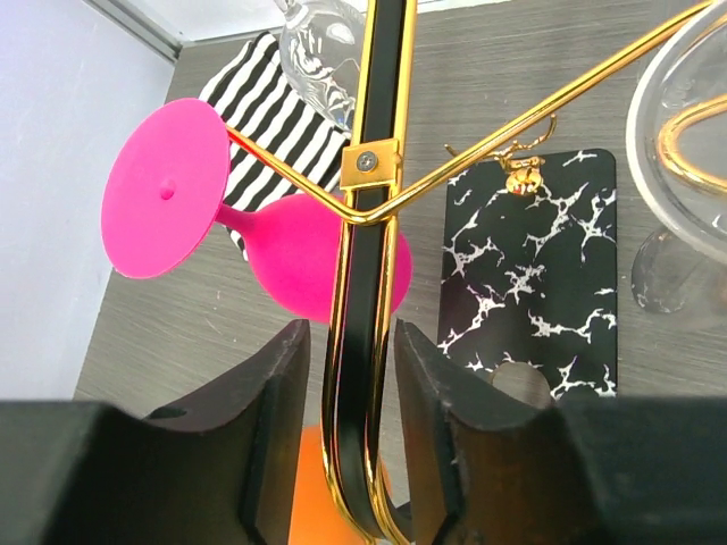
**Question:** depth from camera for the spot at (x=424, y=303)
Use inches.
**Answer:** Estimated at 16.8 inches.

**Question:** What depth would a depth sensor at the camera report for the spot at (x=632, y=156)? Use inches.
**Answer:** Around 4.2 inches.

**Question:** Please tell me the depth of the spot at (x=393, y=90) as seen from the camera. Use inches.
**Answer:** It's about 5.8 inches away.

